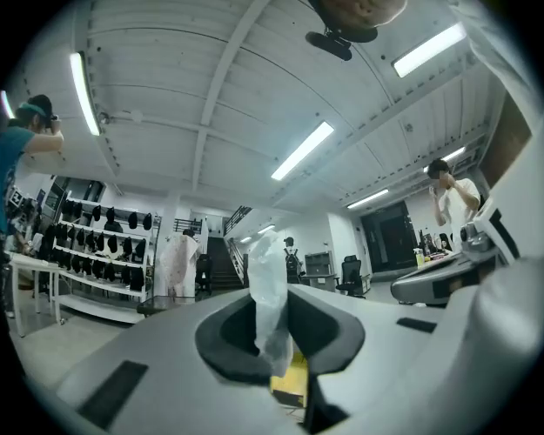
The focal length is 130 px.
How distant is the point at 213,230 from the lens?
6028mm

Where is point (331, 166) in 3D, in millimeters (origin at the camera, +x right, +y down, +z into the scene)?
(1183, -1021, 2388)

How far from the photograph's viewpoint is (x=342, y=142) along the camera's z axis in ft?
5.922

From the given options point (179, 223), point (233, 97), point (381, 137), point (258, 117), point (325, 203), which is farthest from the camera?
point (179, 223)

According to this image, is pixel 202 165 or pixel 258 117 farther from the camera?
pixel 202 165

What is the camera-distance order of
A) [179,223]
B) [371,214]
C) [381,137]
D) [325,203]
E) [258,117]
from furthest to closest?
[179,223], [371,214], [325,203], [381,137], [258,117]

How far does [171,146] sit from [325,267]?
4151 millimetres

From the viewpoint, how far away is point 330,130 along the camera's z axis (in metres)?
1.260

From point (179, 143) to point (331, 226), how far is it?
3.691m

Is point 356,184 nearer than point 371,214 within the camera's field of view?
Yes

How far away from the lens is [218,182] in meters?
2.705

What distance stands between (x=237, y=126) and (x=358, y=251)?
4686 millimetres

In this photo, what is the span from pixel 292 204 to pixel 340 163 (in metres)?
1.926

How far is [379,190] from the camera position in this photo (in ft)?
9.112

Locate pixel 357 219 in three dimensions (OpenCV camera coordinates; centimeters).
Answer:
(320.1, 8.7, 440.9)

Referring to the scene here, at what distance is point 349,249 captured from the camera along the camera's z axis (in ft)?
11.422

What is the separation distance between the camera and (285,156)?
2.136 metres

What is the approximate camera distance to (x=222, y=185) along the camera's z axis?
283.3 centimetres

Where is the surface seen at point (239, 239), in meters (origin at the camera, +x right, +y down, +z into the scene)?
(-1.425, 0.986, 5.673)

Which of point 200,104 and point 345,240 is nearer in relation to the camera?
point 200,104

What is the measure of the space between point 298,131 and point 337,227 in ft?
8.951

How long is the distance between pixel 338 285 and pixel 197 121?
3912mm

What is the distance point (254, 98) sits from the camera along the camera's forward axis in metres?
1.215
